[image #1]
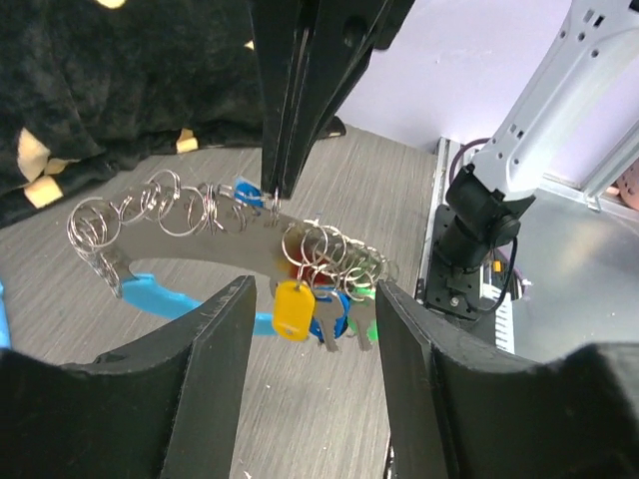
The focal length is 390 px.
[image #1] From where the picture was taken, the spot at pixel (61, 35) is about 39.9 cm away.
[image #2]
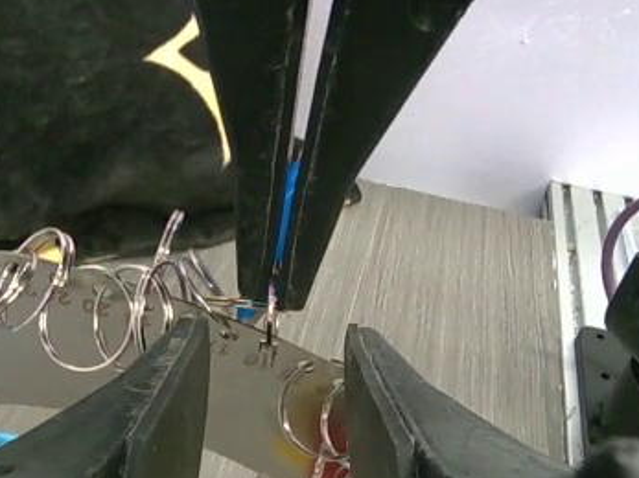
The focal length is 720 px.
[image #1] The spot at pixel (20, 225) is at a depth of 45.0 cm.
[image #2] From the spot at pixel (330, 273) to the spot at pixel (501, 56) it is 26.3 cm.
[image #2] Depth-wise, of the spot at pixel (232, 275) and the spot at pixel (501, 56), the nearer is the spot at pixel (232, 275).
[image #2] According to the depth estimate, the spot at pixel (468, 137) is 71.2 cm from the camera.
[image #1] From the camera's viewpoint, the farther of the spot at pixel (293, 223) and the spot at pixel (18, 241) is the spot at pixel (18, 241).
